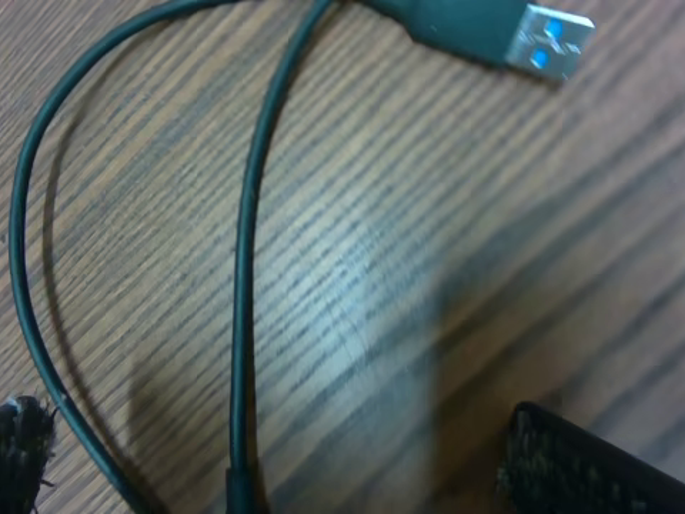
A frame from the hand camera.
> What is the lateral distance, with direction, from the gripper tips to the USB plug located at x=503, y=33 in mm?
About 51 millimetres right.
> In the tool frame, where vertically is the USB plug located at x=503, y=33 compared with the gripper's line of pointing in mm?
You need 74 millimetres up.
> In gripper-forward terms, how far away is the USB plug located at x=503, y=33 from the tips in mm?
47 millimetres.
